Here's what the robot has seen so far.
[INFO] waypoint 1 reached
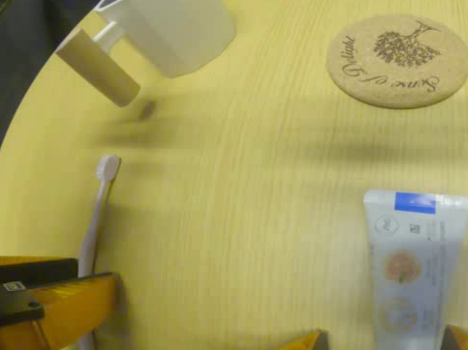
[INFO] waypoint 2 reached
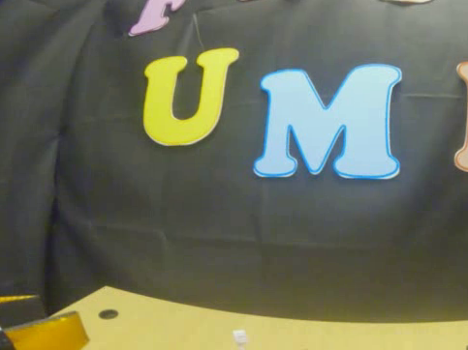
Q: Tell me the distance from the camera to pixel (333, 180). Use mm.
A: 699 millimetres
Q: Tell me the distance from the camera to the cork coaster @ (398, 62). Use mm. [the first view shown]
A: 164 millimetres
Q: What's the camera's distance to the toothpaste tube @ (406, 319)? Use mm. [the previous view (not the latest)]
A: 104 millimetres
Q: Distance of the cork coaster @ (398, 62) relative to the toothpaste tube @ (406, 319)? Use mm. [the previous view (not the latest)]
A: 168 millimetres
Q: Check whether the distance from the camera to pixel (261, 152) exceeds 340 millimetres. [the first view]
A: nope
